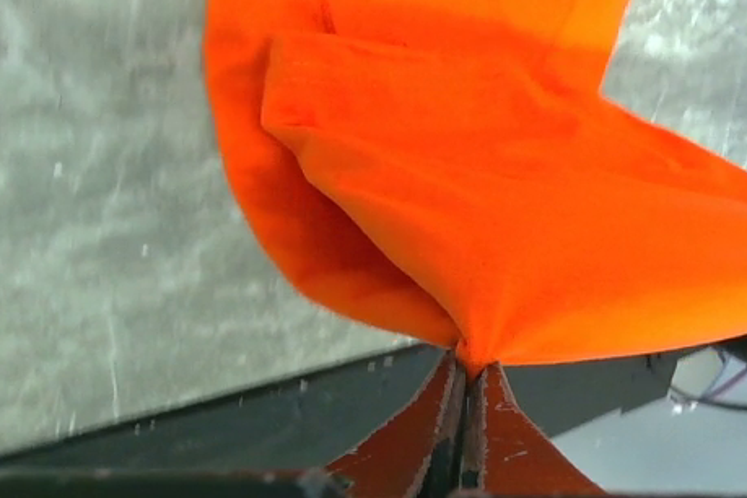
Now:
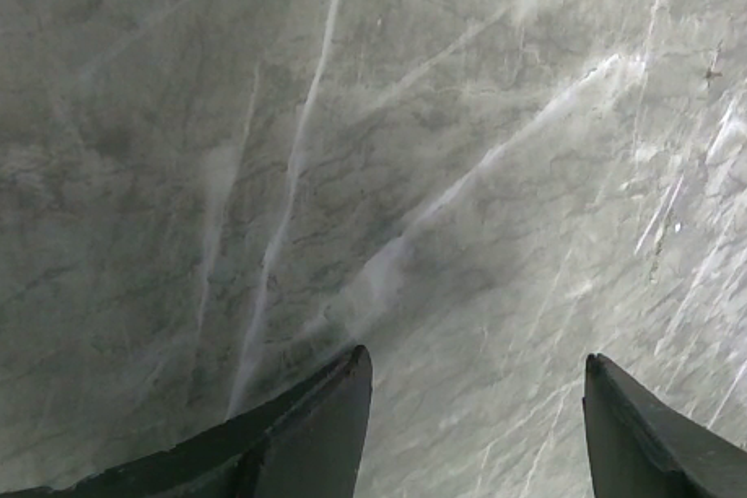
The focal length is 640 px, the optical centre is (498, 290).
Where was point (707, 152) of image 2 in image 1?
out of view
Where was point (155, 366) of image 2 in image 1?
out of view
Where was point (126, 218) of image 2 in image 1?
out of view
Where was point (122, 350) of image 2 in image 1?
out of view
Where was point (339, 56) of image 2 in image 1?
out of view
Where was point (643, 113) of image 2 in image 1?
out of view
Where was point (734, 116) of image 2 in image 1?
out of view
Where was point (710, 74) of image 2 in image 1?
out of view
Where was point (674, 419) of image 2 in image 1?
on the gripper
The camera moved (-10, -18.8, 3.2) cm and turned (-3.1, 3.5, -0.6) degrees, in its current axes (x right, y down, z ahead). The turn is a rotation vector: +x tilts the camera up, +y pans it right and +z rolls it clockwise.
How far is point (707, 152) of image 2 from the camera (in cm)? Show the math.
In image 1: out of view, so can't triangulate
Depth ≈ 21.4 cm
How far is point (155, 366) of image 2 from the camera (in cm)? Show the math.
In image 1: out of view, so can't triangulate
Depth ≈ 11.8 cm
